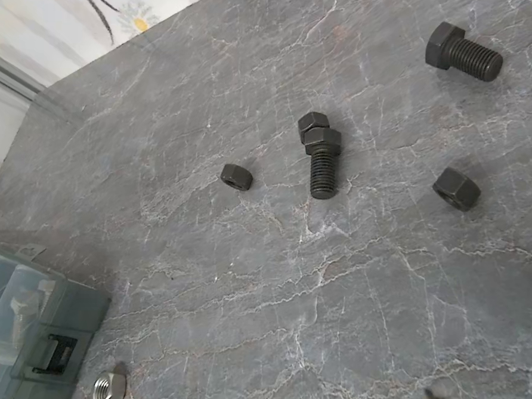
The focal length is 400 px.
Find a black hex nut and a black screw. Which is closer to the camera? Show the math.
Black hex nut: at (235, 176), depth: about 29.6 cm
Black screw: at (449, 52), depth: about 23.6 cm
Comparison: 23.6 < 29.6
Closer to the camera: black screw
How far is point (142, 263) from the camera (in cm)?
34.8
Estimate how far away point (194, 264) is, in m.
0.310
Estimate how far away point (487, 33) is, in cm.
24.7
